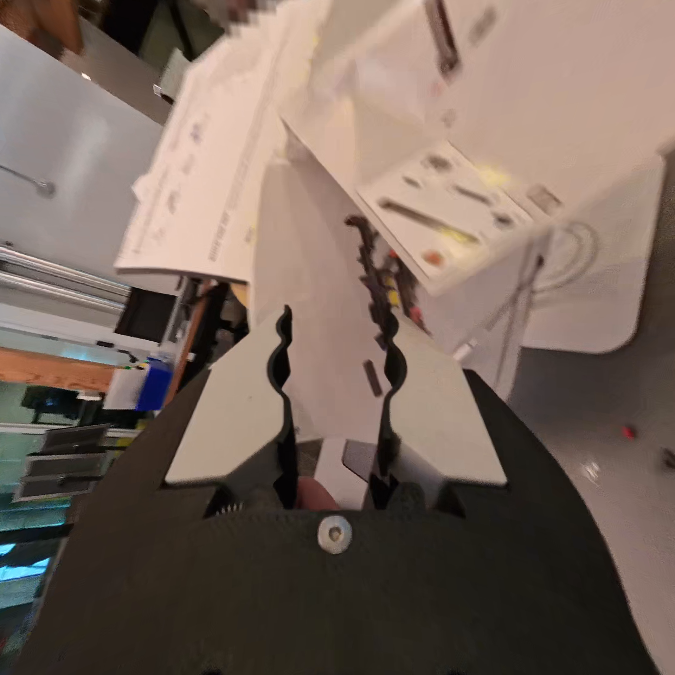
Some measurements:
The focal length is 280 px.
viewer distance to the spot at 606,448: 26.5 centimeters
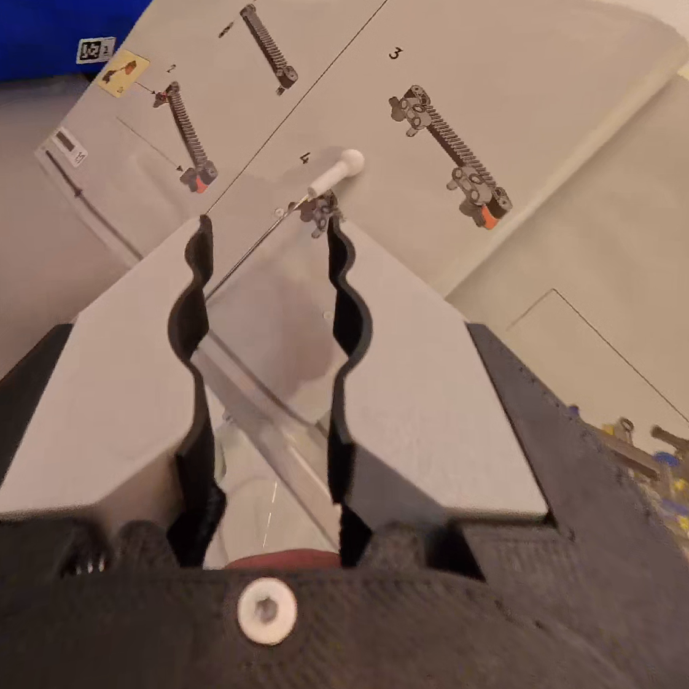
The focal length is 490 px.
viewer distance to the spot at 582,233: 18.9 centimeters
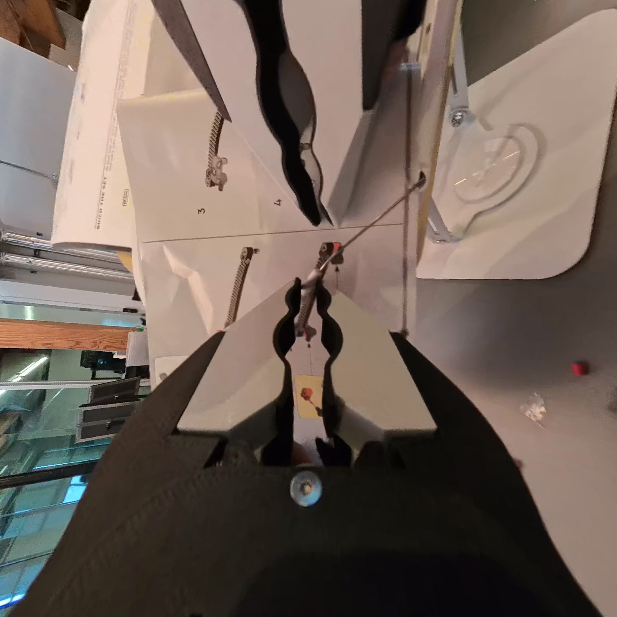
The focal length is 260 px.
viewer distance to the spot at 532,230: 23.7 centimeters
